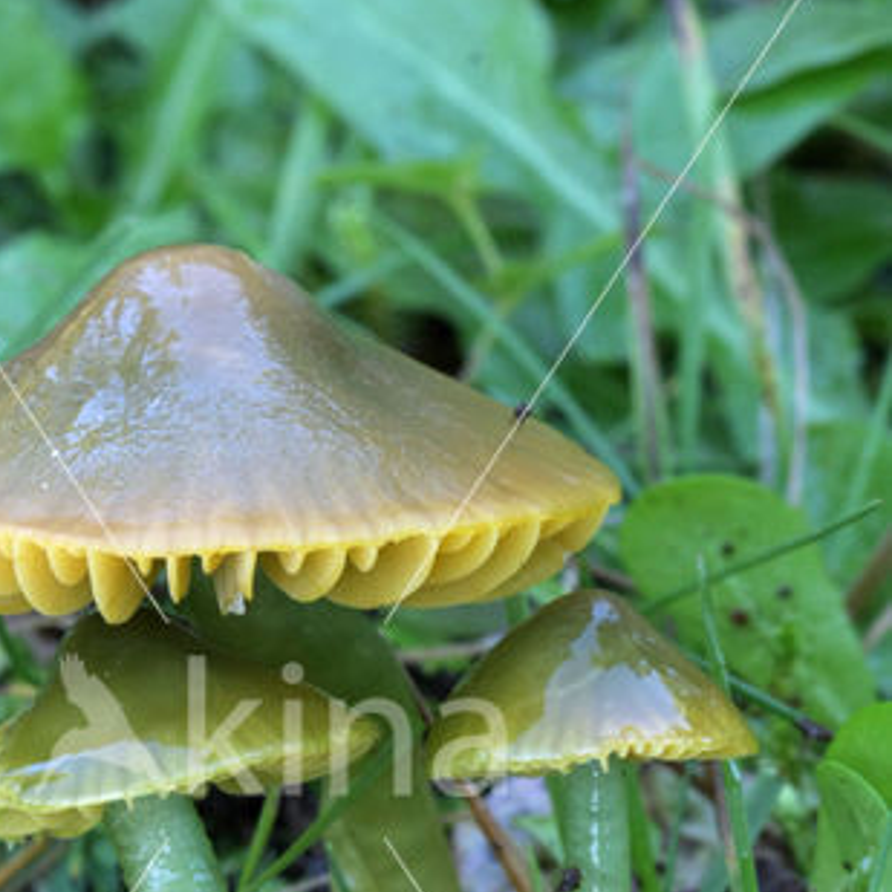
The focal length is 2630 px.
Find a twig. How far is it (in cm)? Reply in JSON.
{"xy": [642, 316], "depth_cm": 19.1}
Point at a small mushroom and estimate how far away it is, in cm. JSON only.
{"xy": [590, 728], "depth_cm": 13.1}
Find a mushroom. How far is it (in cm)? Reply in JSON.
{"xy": [235, 506], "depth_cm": 12.4}
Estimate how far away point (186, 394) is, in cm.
13.0
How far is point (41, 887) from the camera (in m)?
0.171
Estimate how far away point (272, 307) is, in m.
0.134
